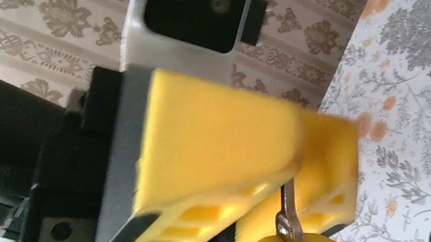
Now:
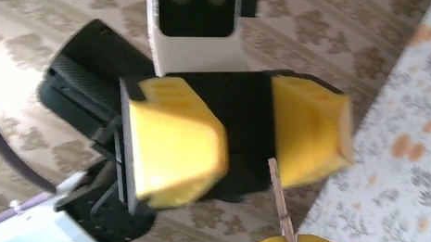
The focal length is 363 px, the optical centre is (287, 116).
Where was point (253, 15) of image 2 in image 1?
moved
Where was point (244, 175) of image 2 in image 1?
moved
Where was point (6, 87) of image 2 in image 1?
out of view
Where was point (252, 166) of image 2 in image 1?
moved
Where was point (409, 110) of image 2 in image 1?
[367, 87]
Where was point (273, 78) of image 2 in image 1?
moved
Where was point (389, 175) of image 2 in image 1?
hidden
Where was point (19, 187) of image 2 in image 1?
out of view
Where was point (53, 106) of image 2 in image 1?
out of view
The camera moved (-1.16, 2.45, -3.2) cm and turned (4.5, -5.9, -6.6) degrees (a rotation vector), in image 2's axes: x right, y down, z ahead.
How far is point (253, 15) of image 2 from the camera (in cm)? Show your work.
In image 1: it moved, so can't triangulate
Estimated depth ≈ 21.0 cm
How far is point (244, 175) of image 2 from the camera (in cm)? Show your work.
In image 1: it moved, so can't triangulate
Estimated depth ≈ 19.8 cm
